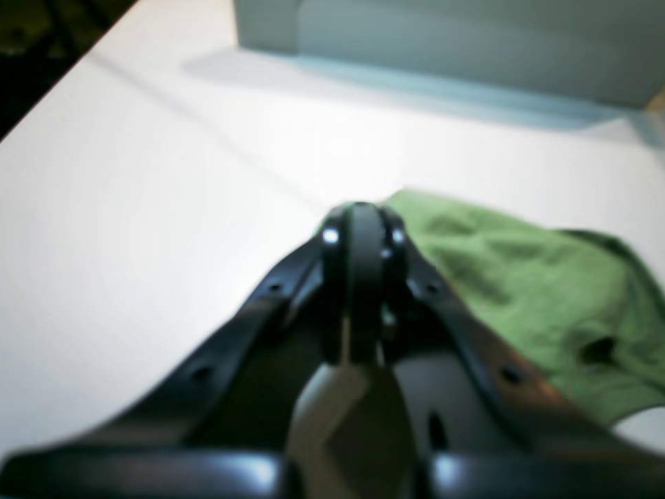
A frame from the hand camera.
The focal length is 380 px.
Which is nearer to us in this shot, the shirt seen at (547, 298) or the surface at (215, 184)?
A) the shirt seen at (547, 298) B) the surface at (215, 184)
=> A)
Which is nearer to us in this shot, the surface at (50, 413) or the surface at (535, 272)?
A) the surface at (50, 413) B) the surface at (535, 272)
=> A)
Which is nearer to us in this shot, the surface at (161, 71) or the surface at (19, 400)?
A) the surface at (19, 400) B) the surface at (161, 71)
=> A)
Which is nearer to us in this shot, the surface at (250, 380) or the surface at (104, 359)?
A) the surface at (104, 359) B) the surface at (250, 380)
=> B)
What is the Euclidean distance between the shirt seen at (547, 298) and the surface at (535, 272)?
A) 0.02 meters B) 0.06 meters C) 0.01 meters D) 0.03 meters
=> D)
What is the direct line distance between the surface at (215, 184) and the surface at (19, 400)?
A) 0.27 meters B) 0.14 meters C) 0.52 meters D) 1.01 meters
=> A)
